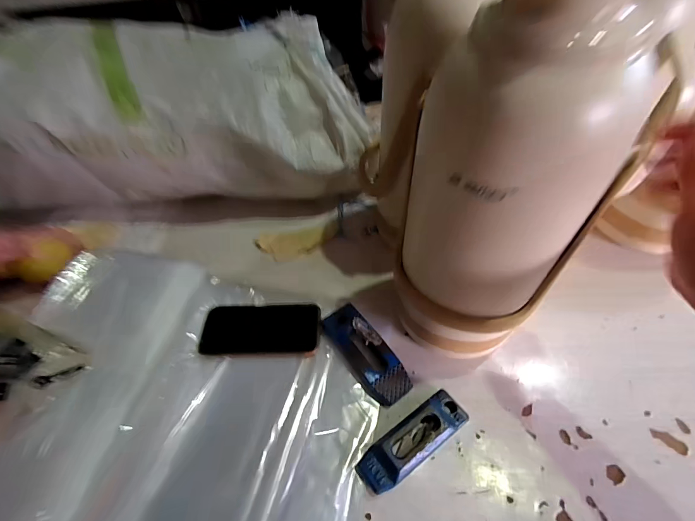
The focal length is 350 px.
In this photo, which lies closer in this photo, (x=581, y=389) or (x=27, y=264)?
(x=581, y=389)

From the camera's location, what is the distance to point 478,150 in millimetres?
248

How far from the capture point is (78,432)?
0.405 m

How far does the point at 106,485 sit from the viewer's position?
377 mm

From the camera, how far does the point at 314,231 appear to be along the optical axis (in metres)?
0.606

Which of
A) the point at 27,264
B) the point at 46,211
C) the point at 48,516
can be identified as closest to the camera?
the point at 48,516

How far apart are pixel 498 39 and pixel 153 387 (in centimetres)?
50.4

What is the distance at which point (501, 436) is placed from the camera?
0.398m

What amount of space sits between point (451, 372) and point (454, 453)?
0.309ft

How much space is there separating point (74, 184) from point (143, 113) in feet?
0.661

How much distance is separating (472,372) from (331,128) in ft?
1.385

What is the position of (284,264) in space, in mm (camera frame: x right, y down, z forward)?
(-104, 7, 569)

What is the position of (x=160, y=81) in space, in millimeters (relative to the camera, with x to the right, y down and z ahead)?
(-293, -281, 550)

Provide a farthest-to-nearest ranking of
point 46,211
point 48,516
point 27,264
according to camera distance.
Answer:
point 46,211
point 27,264
point 48,516

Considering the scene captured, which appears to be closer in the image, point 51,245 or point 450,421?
point 450,421

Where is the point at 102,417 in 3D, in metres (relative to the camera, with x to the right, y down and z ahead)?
(-0.300, 0.193, 0.416)

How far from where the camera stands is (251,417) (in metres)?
0.413

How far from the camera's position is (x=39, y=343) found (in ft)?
1.419

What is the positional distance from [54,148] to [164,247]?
21.9 centimetres

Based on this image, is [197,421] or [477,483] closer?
[477,483]

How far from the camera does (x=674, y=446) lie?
1.269 ft

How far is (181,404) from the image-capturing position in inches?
16.72

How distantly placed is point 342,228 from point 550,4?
1.437 ft
